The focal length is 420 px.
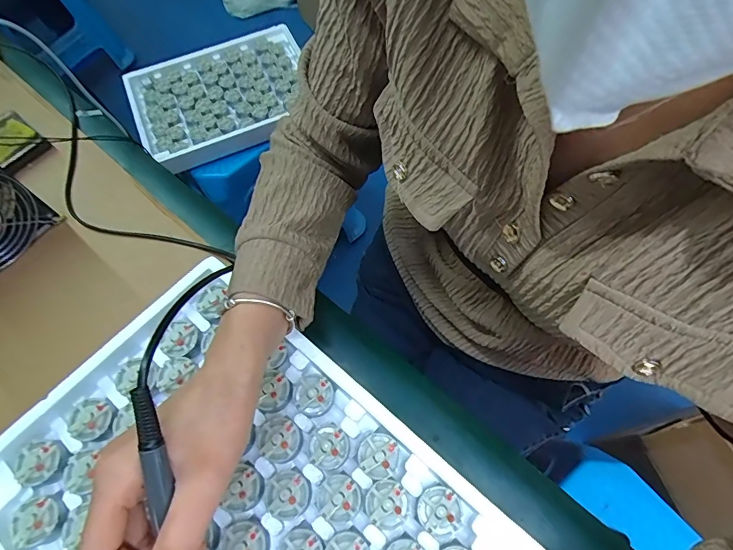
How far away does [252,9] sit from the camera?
1.727 meters

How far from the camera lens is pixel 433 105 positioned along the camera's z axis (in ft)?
0.802

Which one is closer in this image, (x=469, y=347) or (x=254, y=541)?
(x=254, y=541)

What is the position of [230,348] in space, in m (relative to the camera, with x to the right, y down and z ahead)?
(-0.088, 0.047, 0.273)

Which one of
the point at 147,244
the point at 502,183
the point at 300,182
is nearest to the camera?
the point at 502,183

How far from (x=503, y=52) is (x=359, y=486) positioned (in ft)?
0.937

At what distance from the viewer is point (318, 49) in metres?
0.300

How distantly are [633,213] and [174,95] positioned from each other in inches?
34.13

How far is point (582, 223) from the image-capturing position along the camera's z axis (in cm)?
21.9

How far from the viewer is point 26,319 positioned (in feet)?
1.306

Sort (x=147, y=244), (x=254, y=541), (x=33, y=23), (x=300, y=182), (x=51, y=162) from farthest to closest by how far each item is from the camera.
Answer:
1. (x=33, y=23)
2. (x=51, y=162)
3. (x=147, y=244)
4. (x=300, y=182)
5. (x=254, y=541)

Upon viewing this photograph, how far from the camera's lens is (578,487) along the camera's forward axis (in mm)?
568

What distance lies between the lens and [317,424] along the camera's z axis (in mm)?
335

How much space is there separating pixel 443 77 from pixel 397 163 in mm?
67

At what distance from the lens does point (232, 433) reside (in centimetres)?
24.2

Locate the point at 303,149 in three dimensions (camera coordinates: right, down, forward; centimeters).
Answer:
(-5.4, -10.6, 35.8)

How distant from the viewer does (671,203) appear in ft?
0.608

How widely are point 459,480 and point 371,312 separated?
0.284m

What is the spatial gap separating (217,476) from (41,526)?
0.560 feet

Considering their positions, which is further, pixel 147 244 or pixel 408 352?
pixel 408 352

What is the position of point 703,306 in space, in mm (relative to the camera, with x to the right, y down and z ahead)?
(155, 15, 194)

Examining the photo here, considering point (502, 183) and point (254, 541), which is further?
point (254, 541)

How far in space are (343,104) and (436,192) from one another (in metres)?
0.106
